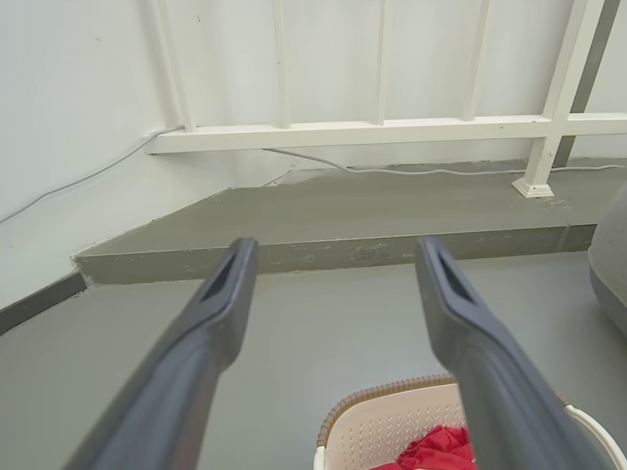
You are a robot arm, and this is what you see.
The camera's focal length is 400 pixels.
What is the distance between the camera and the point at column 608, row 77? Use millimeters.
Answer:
~993mm.
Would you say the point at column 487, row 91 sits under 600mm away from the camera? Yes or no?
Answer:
No.
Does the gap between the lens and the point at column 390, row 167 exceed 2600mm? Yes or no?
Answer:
No.
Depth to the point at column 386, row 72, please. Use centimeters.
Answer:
~76.0cm.
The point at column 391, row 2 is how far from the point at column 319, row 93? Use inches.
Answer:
~14.1in.
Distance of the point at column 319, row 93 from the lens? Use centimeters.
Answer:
~101.7cm.
